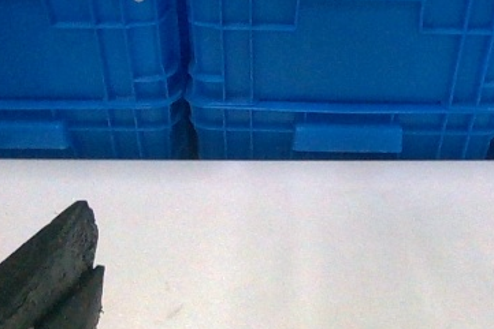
how far do the fingers have to go forward to get to the blue crates at 357,3
37.2 cm.
Is the blue crates at 357,3 rightward of where the gripper currently is?
Yes.
